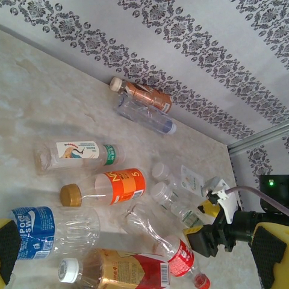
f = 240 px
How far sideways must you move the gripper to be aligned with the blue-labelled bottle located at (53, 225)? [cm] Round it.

The lateral offset of the blue-labelled bottle located at (53, 225) from the gripper fingertips is 11 cm to the left.

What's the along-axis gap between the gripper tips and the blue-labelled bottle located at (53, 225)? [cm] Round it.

In the pointing direction, the distance still to close between the jaws and the blue-labelled bottle located at (53, 225) is 16 cm.

